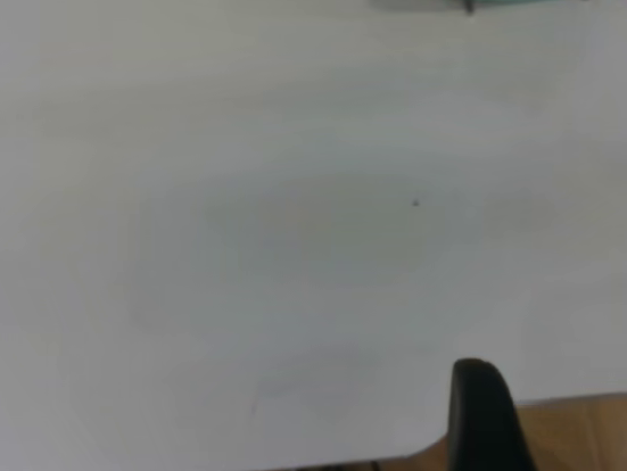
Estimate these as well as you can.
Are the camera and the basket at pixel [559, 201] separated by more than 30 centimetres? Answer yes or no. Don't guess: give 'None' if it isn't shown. None
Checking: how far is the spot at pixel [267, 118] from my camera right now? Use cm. 47.3 centimetres.
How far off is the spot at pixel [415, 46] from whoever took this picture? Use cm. 49.0 centimetres.
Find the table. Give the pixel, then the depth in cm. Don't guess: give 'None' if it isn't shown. [310, 255], 43.6 centimetres
